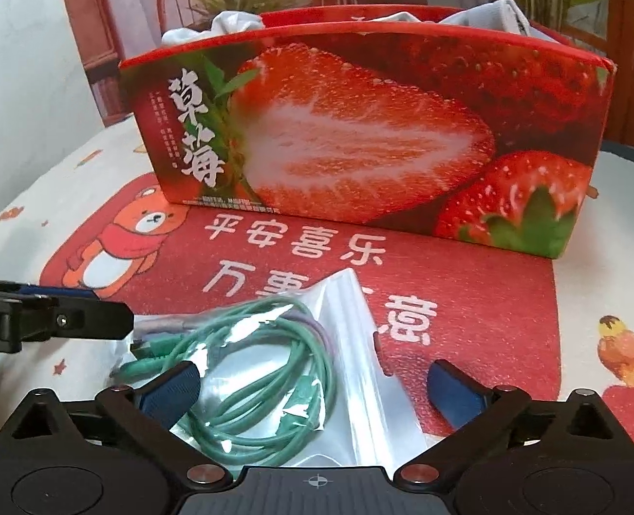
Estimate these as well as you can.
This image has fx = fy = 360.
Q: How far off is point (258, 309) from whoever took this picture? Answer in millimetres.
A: Around 183 millimetres
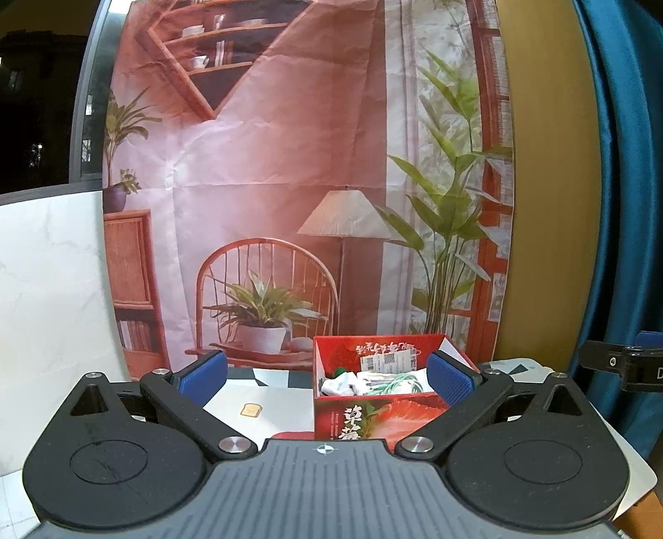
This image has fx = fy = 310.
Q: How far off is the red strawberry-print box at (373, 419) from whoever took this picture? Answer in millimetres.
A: Around 461 millimetres
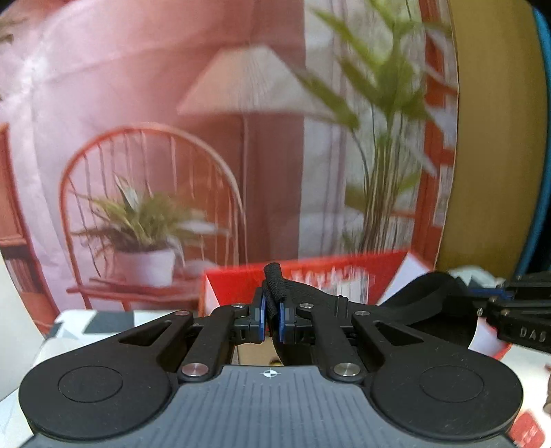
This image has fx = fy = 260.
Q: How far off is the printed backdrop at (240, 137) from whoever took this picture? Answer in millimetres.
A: Around 426 millimetres
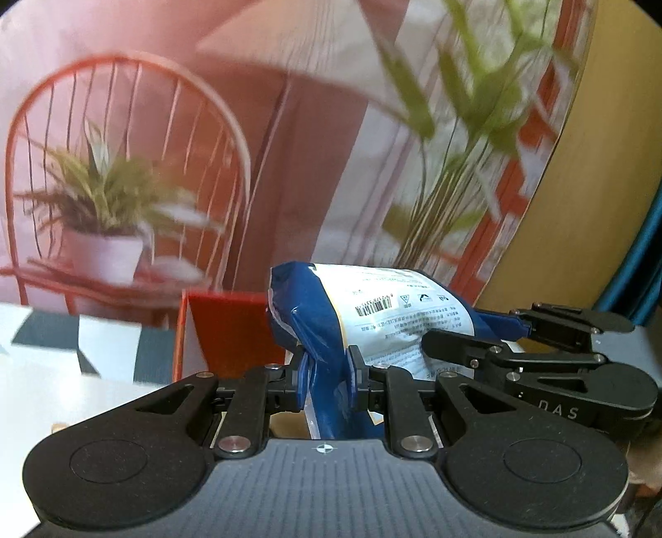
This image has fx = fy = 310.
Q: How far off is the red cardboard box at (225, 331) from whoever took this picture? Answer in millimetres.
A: Around 272 millimetres
